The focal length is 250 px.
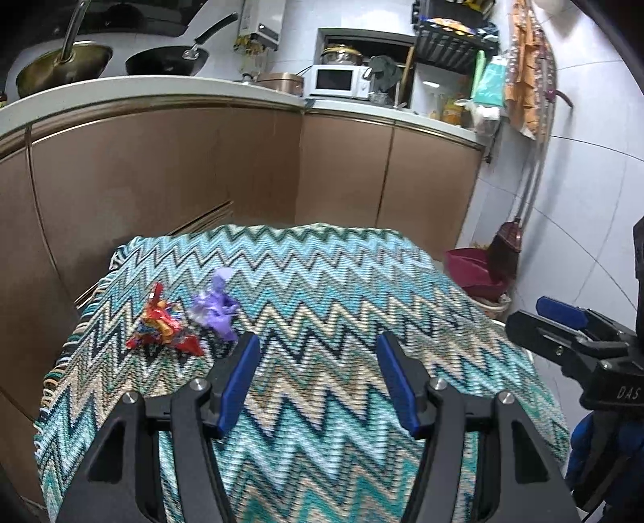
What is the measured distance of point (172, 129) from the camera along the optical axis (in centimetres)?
40.9

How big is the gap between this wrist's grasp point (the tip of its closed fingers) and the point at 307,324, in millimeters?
160

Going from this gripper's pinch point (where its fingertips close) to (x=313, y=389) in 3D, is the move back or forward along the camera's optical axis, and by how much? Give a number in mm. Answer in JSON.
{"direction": "forward", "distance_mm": 86}

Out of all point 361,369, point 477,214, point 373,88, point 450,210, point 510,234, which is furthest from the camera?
point 373,88

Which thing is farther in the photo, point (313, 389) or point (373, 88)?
point (373, 88)

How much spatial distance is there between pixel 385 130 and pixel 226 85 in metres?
0.76

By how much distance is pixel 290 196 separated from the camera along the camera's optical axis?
121.6 centimetres

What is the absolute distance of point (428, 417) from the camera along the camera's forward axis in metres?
0.06

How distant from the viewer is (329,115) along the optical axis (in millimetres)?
1019

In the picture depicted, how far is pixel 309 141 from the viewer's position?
1114mm

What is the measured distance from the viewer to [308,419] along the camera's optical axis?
0.621 ft

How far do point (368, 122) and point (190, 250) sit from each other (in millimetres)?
999

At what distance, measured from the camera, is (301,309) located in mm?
308

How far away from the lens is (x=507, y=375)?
0.743 ft

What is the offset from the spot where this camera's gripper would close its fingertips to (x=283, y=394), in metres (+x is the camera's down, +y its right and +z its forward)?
(0.080, -0.032, 0.077)

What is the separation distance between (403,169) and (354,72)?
0.86m

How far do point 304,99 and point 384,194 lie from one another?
61.6 cm

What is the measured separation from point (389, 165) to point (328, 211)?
1.329 ft

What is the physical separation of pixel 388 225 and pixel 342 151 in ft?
1.45

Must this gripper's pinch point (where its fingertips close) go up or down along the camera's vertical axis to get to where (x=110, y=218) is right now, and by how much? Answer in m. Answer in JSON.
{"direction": "up", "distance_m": 0.134}

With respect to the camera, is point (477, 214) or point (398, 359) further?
point (477, 214)

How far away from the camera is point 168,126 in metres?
0.39

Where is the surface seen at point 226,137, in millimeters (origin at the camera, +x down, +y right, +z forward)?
(-385, -268, 604)

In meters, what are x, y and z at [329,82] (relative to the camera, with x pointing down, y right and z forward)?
(-1.284, 0.073, 1.326)

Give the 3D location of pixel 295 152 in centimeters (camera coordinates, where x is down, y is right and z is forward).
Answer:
(-58.1, -11.7, 110.7)

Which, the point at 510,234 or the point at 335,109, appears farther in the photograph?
the point at 335,109

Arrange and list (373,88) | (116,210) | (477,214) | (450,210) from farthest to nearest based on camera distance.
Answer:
(373,88), (450,210), (477,214), (116,210)
